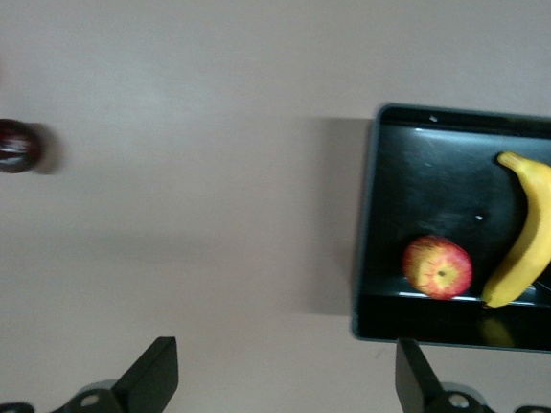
(1) Does the banana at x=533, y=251 fall inside the right half of the frame?
Solution: Yes.
(2) Which side of the banana, left or right as the camera sees it, would you poke so that it slides closer to the apple?
Solution: Right.
(3) For someone standing behind the camera and looking the same way, is the apple to their left or right?
Solution: Right.
